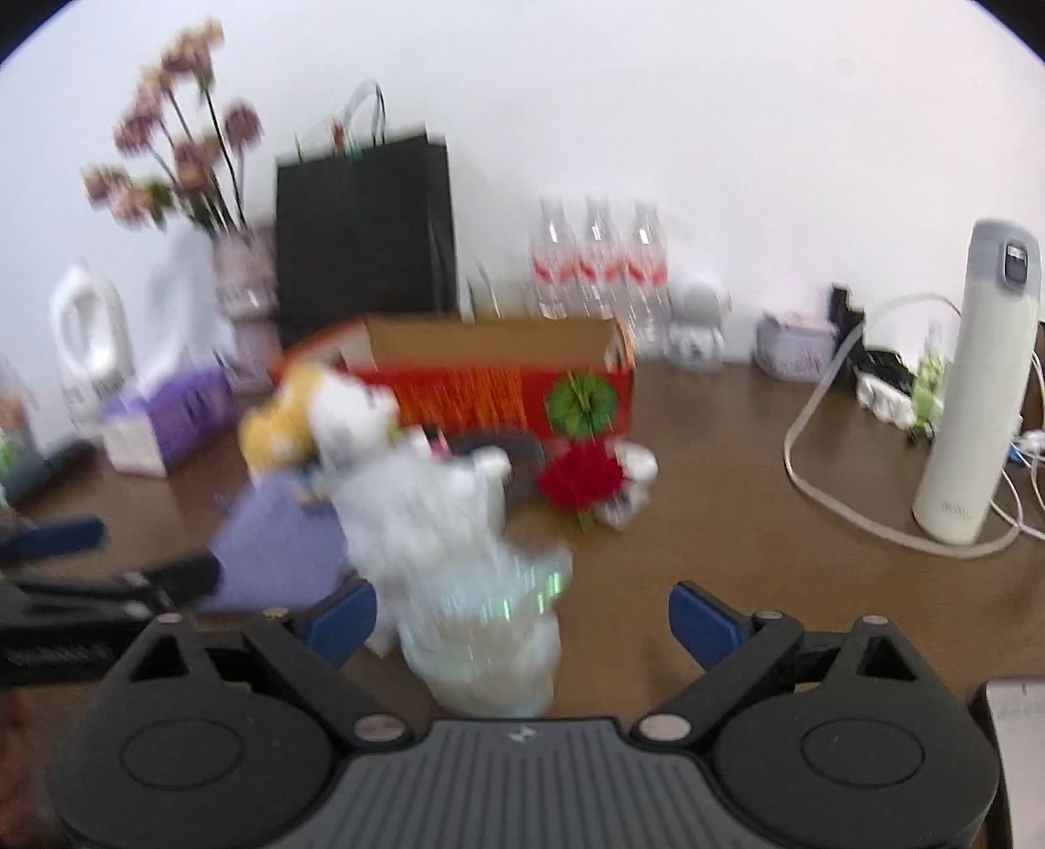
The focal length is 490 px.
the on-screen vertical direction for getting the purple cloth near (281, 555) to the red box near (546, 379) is up
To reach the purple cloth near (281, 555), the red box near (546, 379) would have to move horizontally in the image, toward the left.
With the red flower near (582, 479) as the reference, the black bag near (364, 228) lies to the left in the picture.
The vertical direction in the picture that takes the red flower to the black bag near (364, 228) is up.
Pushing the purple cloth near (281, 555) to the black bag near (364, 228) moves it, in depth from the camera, farther
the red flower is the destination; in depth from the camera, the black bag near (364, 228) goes closer
